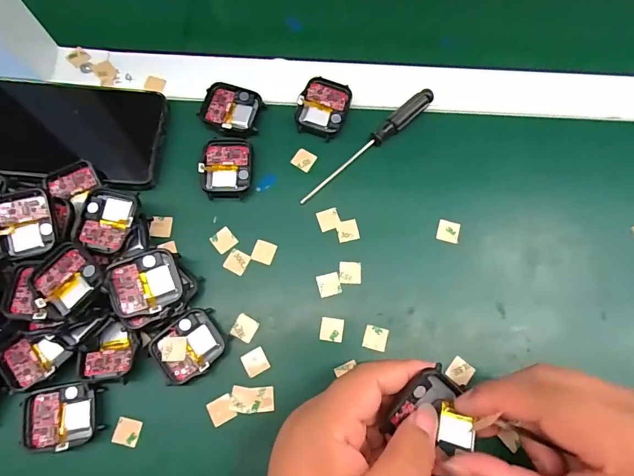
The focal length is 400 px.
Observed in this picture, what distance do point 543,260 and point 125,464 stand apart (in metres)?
0.317

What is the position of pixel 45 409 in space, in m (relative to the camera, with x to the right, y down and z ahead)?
(-0.170, 0.107, 0.252)

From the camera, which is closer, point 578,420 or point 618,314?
point 578,420

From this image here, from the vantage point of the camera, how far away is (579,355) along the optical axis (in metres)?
0.272

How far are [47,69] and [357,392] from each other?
33.3cm

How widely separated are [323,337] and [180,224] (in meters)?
0.132

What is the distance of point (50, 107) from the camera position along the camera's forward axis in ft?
1.211

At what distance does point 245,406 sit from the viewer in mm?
262

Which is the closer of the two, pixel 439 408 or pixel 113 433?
pixel 439 408

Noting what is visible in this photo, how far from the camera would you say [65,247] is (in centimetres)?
25.0

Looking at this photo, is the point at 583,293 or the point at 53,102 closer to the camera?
the point at 583,293

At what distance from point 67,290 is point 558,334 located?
12.60 inches

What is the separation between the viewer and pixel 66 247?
250 mm

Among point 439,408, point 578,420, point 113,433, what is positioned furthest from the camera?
point 113,433

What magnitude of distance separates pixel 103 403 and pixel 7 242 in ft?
0.390

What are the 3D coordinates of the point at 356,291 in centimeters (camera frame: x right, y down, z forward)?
(2.8, 3.8, 28.4)

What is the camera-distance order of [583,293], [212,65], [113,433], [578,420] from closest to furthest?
[578,420]
[113,433]
[583,293]
[212,65]

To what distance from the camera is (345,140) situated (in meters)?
0.311

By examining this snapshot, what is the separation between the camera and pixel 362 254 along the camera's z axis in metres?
0.291

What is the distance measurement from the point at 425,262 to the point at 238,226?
0.139 metres

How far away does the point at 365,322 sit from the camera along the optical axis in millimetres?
278

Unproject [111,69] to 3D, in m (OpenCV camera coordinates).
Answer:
(-0.165, -0.136, 0.325)

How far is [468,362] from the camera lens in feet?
0.893
